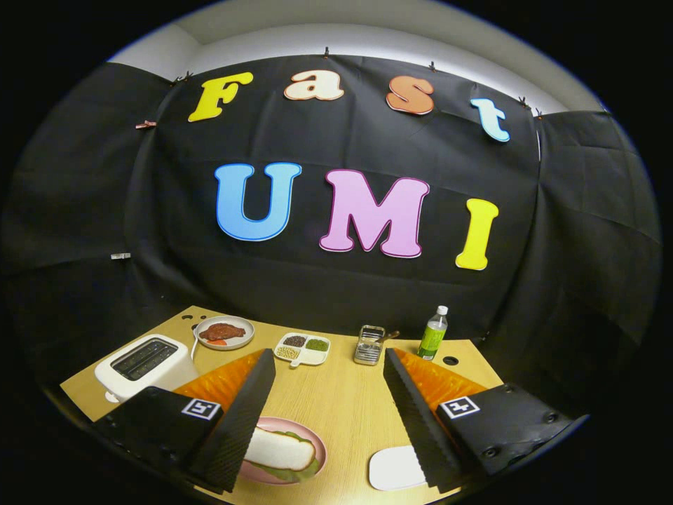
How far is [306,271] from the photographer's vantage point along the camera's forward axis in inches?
30.57

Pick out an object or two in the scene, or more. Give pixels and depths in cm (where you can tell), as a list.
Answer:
- white tray (394,469)
- white cap (442,310): 58.5 cm
- white toaster (144,368)
- small metal rack (369,345): 59.6 cm
- pink plate (306,433)
- divided dish (302,349): 60.8 cm

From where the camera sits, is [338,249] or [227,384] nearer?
[227,384]

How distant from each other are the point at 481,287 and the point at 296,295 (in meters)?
0.72

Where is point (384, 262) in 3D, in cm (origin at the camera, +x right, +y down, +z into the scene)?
(16.2, 3.8, 76.1)

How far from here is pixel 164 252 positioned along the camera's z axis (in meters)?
0.80

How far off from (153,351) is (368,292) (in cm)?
67.2

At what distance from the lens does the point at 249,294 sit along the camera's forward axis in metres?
0.81

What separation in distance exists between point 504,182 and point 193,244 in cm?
127.0

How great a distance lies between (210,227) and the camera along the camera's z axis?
76.8 centimetres

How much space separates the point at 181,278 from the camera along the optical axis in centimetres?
82.8

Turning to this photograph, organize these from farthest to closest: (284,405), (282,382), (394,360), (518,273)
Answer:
(518,273), (282,382), (284,405), (394,360)

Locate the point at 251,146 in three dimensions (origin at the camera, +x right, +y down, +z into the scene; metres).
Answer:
(-0.305, -0.442, 0.712)

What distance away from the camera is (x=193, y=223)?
769 mm

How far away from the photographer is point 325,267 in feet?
2.53

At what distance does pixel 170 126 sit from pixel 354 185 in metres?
0.94

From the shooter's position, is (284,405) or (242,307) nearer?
(284,405)

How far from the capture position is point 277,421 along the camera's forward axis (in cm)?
30.8
